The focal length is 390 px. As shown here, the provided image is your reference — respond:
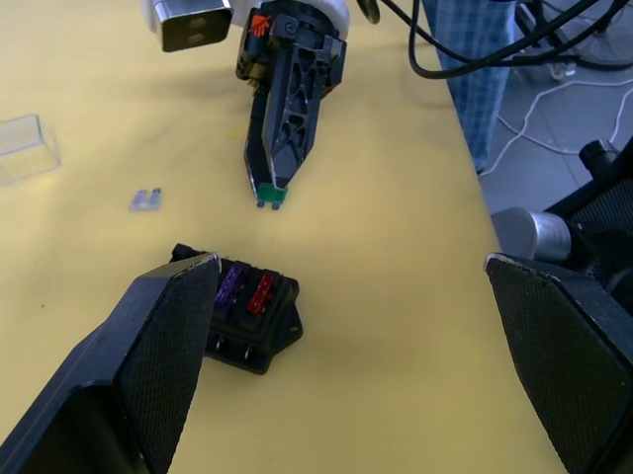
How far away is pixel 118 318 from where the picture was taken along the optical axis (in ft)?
0.218

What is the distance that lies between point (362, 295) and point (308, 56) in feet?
0.441

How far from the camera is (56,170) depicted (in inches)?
10.87

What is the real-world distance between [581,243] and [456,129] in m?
0.235

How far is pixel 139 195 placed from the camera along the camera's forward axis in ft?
0.855

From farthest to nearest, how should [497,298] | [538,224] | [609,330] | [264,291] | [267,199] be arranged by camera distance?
[538,224], [267,199], [264,291], [497,298], [609,330]

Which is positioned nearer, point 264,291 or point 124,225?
point 264,291

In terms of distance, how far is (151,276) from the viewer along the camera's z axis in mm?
78

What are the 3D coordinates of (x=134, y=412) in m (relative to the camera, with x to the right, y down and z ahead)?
(-0.028, 0.029, 0.060)

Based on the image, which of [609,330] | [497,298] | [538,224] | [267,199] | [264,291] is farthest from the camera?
[538,224]

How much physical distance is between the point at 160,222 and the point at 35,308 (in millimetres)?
82

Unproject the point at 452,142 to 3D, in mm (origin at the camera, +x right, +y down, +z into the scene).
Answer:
(99, -63, 282)

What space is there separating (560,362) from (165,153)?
0.890 feet

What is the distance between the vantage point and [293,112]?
208 mm

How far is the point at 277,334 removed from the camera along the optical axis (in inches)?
7.49

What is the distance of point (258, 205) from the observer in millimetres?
246

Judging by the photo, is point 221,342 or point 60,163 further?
point 60,163

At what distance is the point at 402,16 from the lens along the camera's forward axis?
1.177 ft

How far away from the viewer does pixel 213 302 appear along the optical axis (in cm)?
9.9

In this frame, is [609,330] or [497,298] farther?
[497,298]

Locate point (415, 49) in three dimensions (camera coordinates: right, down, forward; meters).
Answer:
(0.089, -0.157, 0.342)

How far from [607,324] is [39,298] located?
0.258m
